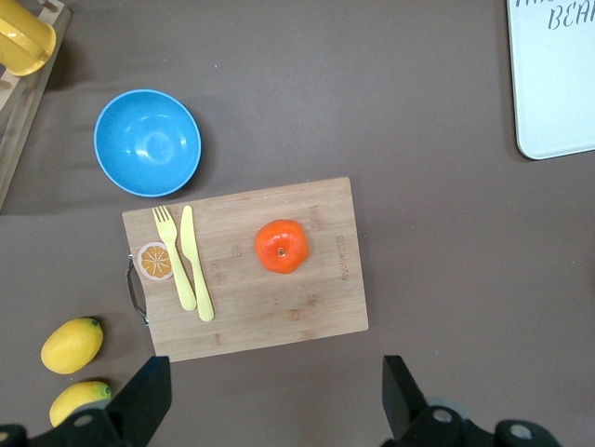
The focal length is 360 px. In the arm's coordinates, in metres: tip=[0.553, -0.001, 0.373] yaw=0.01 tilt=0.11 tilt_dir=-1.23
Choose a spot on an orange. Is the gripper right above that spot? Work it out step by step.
Orange: at (281, 246)
Spot straight below the gripper: (283, 229)
Gap right in the image ≈ -0.004 m
Gap up in the image ≈ -0.020 m
Image right, in the arm's axes = (cos(yaw), sin(yaw)) = (cos(0.01), sin(0.01)) = (1.000, 0.010)
Image up, in the arm's axes = (-sin(yaw), cos(yaw)) = (-0.010, 1.000)
Move = gap right * image right + gap up * image up = -0.004 * (1.000, 0.010) + (-0.020) * (-0.010, 1.000) = (-0.004, -0.020) m
Target = tip + move = (0.553, -0.001) + (-0.004, -0.020) = (0.549, -0.021) m
Length of the move = sqrt((-0.004)^2 + (-0.020)^2) = 0.02040 m
Lined up (within 0.02 m)? 0.02040 >= 0.02, so no
